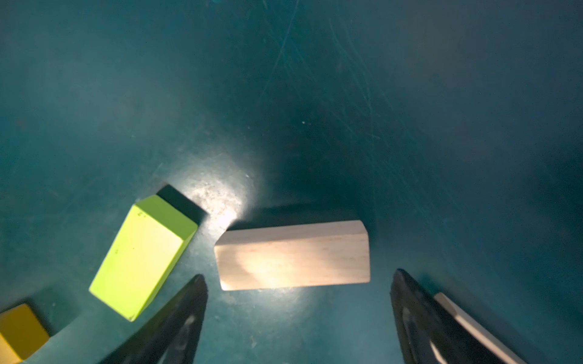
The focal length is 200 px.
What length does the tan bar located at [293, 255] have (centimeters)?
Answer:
approx. 7.5 centimeters
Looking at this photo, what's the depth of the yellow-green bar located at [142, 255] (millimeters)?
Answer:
approx. 106 millimeters
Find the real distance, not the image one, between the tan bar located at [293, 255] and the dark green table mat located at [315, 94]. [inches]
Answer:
approx. 2.9 inches
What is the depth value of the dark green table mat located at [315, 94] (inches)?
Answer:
approx. 3.9 inches
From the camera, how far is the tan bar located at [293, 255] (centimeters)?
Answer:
approx. 10.0 centimeters
